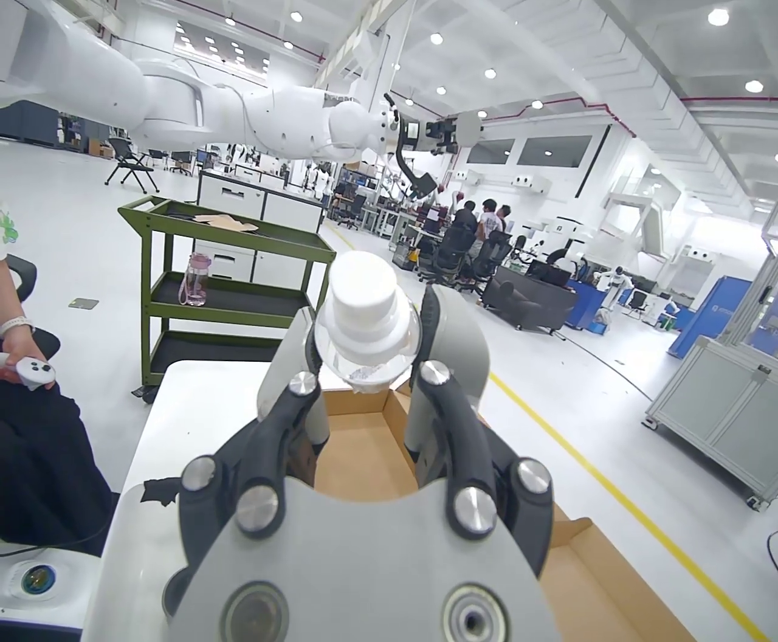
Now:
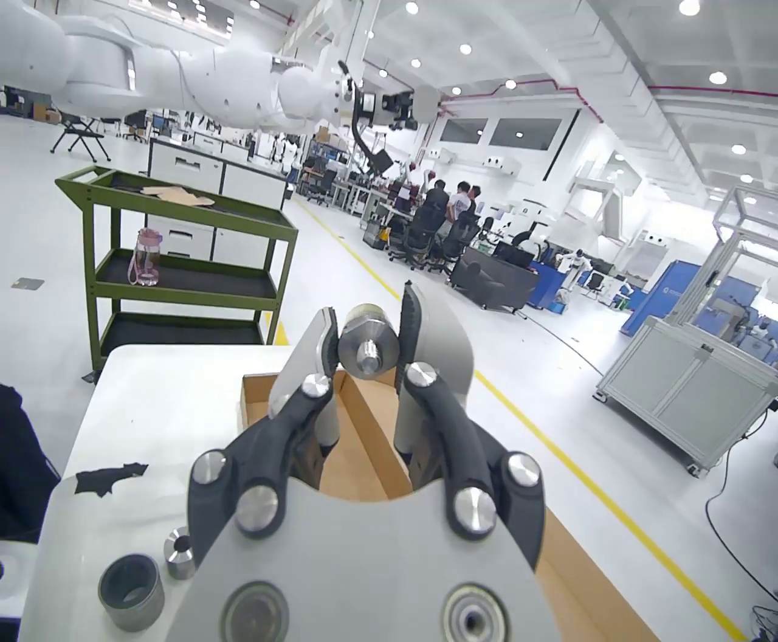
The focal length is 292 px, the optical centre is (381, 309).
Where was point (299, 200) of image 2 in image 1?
[330, 224]
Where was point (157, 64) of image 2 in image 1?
[223, 103]
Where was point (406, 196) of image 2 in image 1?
[435, 217]
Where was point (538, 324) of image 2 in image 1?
[579, 345]
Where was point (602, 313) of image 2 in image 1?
[647, 334]
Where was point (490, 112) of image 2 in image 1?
[517, 132]
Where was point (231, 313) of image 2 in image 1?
[270, 332]
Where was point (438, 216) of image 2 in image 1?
[468, 236]
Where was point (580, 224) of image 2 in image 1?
[618, 241]
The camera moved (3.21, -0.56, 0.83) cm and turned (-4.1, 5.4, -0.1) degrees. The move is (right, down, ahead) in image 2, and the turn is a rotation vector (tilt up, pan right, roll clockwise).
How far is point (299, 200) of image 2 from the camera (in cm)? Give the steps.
In image 1: (330, 224)
Lens distortion: small
Without the rotation = (330, 224) rotated by (4.1, -5.4, 0.1) degrees = (300, 199)
Shift in x = 300 - 299 = 1 px, too small to triangulate
Estimated depth ≈ 537.2 cm
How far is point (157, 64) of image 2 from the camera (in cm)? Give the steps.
In image 1: (223, 103)
Lens distortion: too large to triangulate
Estimated depth ≈ 40.3 cm
